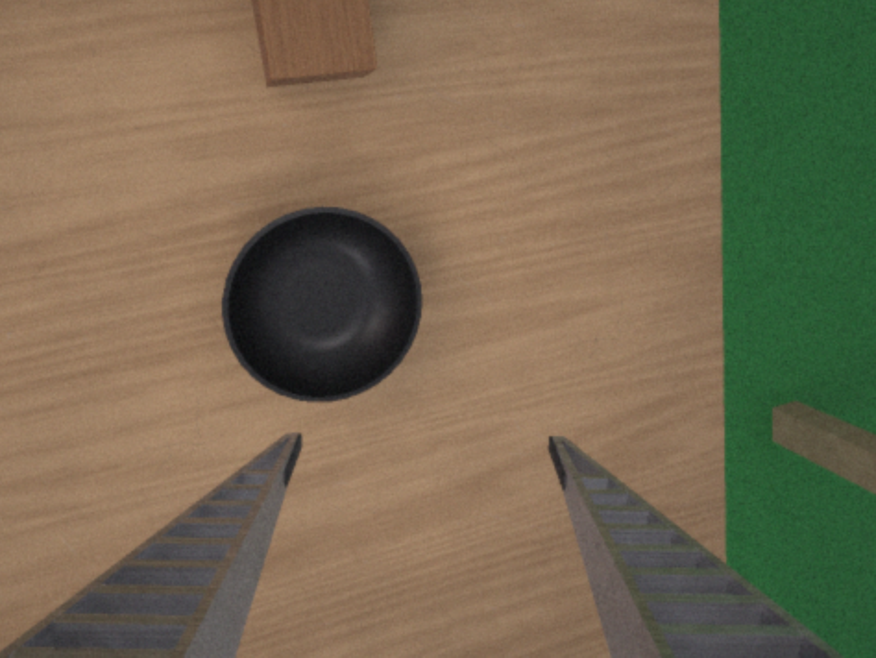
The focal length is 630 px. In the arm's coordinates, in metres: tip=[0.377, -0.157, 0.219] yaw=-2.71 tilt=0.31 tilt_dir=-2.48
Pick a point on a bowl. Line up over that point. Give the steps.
Bowl: at (322, 304)
Going straight down, the gripper lands at: (323, 298)
Gap right in the picture: about -0.001 m
Gap up in the picture: about -0.003 m
Picture right, in the arm's axes = (cos(yaw), sin(yaw)) = (cos(-2.71), sin(-2.71)) = (-0.908, -0.418)
Picture up, in the arm's axes = (-sin(yaw), cos(yaw)) = (0.418, -0.908)
Move = gap right * picture right + gap up * picture up = -0.001 * (-0.908, -0.418) + (-0.003) * (0.418, -0.908) = (0.000, 0.003) m
New position = tip + move = (0.377, -0.157) + (0.000, 0.003) = (0.377, -0.154) m
Distance to move = sqrt(0.000^2 + 0.003^2) = 0.003 m
Already lined up (within 0.02 m)? 0.003 < 0.02, so yes
